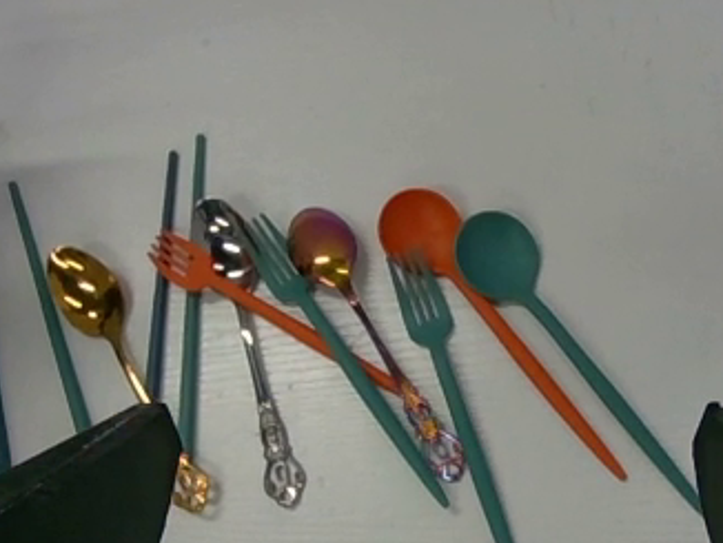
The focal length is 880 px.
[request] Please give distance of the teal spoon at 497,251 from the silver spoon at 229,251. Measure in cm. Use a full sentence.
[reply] Measured in 3D, the distance from the teal spoon at 497,251 to the silver spoon at 229,251 is 13.7 cm.
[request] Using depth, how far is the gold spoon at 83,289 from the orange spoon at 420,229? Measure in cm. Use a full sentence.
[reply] Between the gold spoon at 83,289 and the orange spoon at 420,229, the distance is 18.0 cm.
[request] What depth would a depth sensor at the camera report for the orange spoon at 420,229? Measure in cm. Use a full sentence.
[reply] The orange spoon at 420,229 sits 43.6 cm from the camera.
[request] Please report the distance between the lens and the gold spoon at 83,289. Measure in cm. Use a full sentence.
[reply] The estimated depth of the gold spoon at 83,289 from the camera is 46.8 cm.
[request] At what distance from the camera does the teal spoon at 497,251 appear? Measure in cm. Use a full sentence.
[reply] The photo places the teal spoon at 497,251 at a depth of 42.5 cm.
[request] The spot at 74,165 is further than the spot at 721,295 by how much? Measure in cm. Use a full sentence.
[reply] The offset in depth of the spot at 74,165 relative to the spot at 721,295 is 12.0 cm.
